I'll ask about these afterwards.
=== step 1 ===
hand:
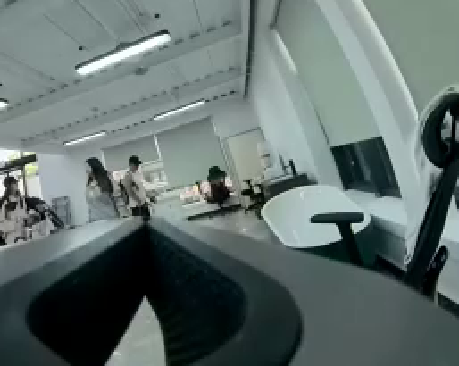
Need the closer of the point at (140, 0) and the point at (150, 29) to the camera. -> the point at (140, 0)
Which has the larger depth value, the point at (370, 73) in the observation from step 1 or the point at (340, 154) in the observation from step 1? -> the point at (340, 154) in the observation from step 1
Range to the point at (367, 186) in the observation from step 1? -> 2.36 meters
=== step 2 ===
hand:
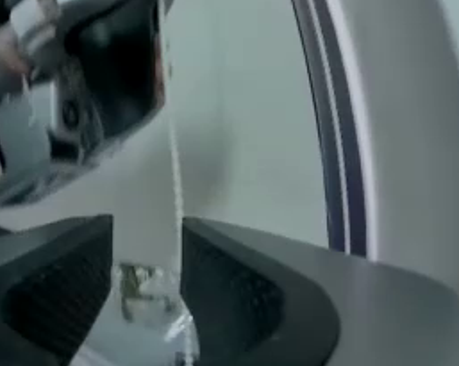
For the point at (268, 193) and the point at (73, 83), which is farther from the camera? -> the point at (268, 193)
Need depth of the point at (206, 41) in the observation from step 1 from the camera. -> 3.11 meters
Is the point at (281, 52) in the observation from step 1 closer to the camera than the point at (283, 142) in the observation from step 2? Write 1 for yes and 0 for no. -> 0
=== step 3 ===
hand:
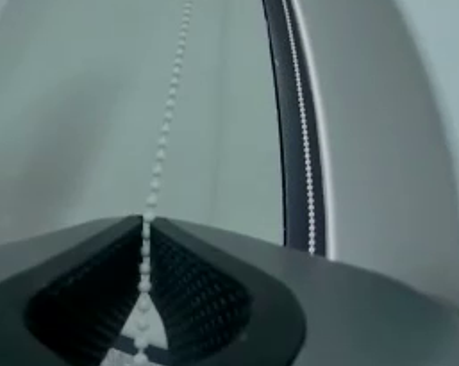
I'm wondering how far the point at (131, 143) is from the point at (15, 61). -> 0.41 meters
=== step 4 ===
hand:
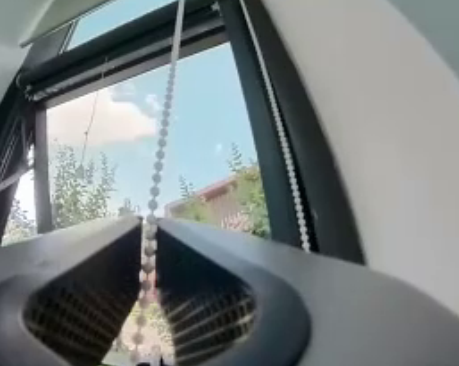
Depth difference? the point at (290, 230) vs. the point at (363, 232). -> 0.07 meters
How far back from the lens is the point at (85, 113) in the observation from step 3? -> 0.38 meters
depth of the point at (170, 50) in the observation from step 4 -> 0.56 meters
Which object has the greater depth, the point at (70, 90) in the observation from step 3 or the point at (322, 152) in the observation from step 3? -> the point at (70, 90) in the observation from step 3
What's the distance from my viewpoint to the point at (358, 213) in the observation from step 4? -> 0.26 meters
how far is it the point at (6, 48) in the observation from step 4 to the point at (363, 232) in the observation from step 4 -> 0.96 meters
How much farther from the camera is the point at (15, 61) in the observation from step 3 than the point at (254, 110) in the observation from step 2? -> 0.10 meters
